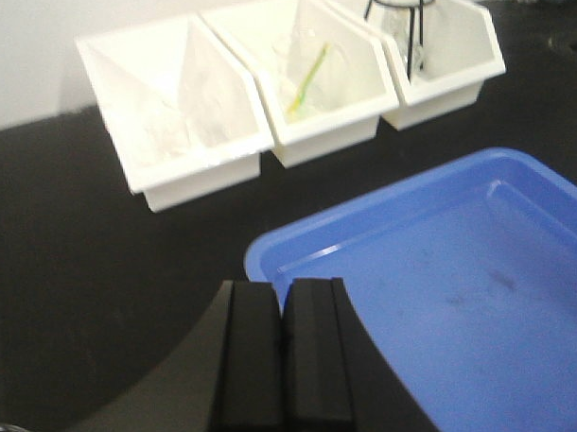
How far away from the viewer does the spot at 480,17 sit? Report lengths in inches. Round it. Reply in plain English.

I'd say 23 inches.

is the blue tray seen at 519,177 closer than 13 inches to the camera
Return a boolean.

false

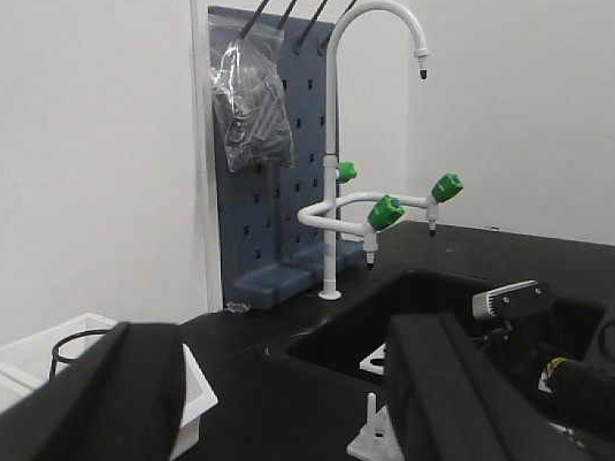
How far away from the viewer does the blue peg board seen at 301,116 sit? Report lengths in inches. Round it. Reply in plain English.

I'd say 47 inches.

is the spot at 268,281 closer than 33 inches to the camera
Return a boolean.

false

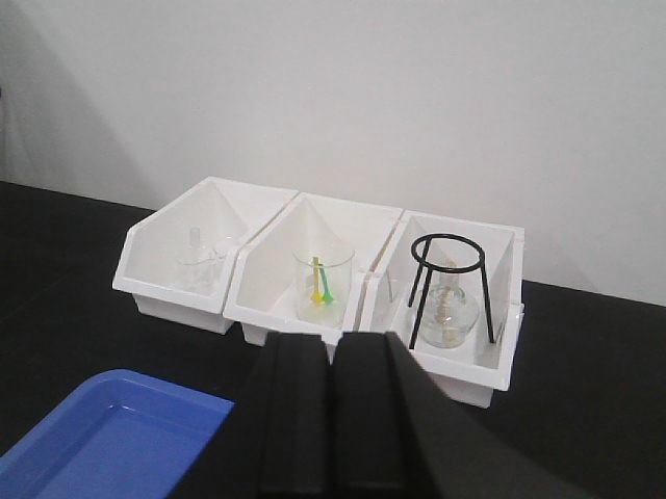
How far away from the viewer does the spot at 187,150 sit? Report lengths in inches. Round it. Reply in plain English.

I'd say 34 inches.

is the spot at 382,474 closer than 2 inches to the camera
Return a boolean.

false

